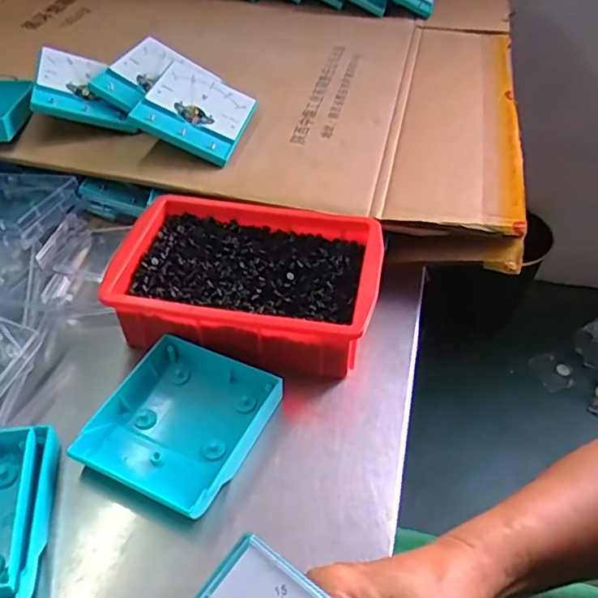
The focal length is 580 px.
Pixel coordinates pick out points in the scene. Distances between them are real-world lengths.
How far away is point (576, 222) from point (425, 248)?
1.337 m

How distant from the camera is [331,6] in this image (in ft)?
2.711

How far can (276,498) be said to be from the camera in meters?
0.381

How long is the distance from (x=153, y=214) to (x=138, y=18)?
0.416 m

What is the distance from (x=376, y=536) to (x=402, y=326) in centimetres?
17.9

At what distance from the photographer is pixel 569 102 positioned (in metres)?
1.196

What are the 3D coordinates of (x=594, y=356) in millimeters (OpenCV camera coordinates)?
(701, 135, 1382)

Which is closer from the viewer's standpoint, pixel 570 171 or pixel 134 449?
pixel 134 449

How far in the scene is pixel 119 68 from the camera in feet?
1.928

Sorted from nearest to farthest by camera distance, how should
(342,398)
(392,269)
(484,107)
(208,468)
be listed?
(208,468) → (342,398) → (392,269) → (484,107)

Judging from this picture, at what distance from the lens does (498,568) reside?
0.297m

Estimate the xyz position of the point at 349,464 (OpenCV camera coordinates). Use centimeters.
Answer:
(3.4, 11.2, 39.5)

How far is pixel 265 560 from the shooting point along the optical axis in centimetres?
24.4

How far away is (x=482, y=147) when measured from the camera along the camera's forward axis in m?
0.561

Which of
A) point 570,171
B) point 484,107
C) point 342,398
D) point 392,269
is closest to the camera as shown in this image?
point 342,398

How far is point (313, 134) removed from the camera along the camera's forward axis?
0.591 m

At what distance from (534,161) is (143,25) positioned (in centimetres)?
102.9

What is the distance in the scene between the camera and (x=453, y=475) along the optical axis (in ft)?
4.167

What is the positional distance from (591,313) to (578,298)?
0.055 metres

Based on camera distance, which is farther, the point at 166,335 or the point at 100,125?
the point at 100,125

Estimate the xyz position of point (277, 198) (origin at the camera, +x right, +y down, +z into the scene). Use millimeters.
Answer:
(-19, -90, 525)

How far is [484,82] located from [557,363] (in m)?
0.976

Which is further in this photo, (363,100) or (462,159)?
(363,100)
